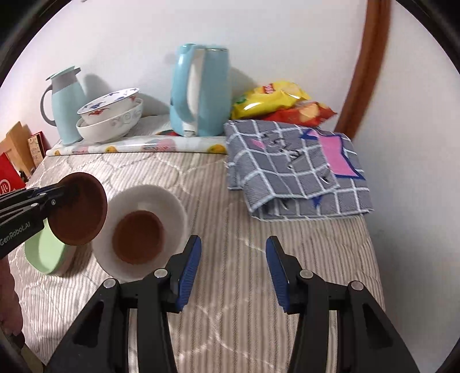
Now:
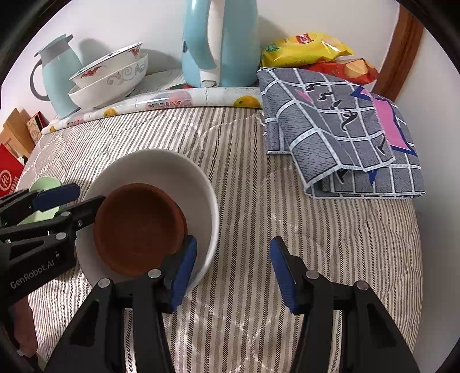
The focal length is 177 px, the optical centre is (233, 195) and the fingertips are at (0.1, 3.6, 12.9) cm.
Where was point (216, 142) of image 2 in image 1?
[193, 181]
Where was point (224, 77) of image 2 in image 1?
[201, 127]
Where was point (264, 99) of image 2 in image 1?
[228, 148]
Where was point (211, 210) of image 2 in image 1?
[184, 233]
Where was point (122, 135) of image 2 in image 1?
[122, 170]
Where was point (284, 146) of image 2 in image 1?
[240, 183]
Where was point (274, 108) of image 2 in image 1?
[233, 155]
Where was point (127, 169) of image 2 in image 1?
[128, 199]
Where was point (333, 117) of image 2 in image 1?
[281, 158]
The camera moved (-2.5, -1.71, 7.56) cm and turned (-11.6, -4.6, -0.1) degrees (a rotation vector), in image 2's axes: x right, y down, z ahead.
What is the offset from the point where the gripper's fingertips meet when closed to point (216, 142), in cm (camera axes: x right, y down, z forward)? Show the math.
In image 1: (193, 181)
Lens distortion: too large to triangulate
Estimated depth ≈ 21.5 cm
Right of the camera ≈ -2.1 cm
Down from the camera ≈ -6.6 cm
From the fingertips = (right, down, depth) − fingertips = (-2.1, -6.6, 21.5) − (0.1, 3.6, 12.9) = (-2.2, -10.2, 8.6) cm
Between the fingers? no
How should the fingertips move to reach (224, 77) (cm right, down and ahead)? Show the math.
In image 1: (201, 127)
Lens distortion: too large to triangulate
Estimated depth ≈ 23.4 cm
Right of the camera ≈ -1.4 cm
Down from the camera ≈ -18.7 cm
From the fingertips = (right, down, depth) − fingertips = (-1.4, -18.7, 23.4) − (0.1, 3.6, 12.9) = (-1.5, -22.3, 10.5) cm
Between the fingers? no
